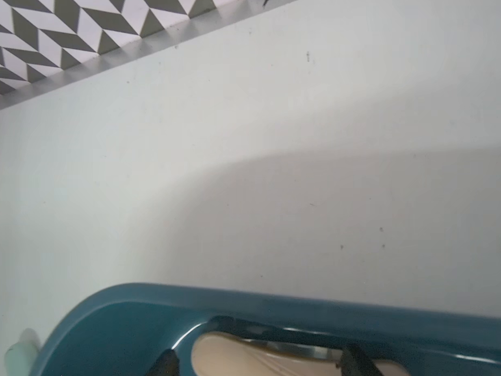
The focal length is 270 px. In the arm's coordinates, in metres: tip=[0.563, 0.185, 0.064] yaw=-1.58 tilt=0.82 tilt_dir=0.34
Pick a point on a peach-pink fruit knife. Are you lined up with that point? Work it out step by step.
Peach-pink fruit knife: pixel (276, 372)
Where the gripper would land, going straight down: (260, 352)
Error right in the picture ≈ 0.006 m
Error up in the picture ≈ -0.006 m
Picture right, in the arm's axes = (cos(yaw), sin(yaw)) = (cos(-1.58), sin(-1.58)) = (-0.009, -1.000)
Picture up, in the arm's axes = (-sin(yaw), cos(yaw)) = (1.000, -0.009)
Move = error right * picture right + error up * picture up = 0.006 * (-0.009, -1.000) + (-0.006) * (1.000, -0.009) = (-0.006, -0.006) m
Target = tip + move = (0.563, 0.185) + (-0.006, -0.006) = (0.557, 0.179) m
Distance to move = sqrt((-0.006)^2 + (-0.006)^2) = 0.008 m
Lined up (within 0.02 m)? 0.008 < 0.02, so yes
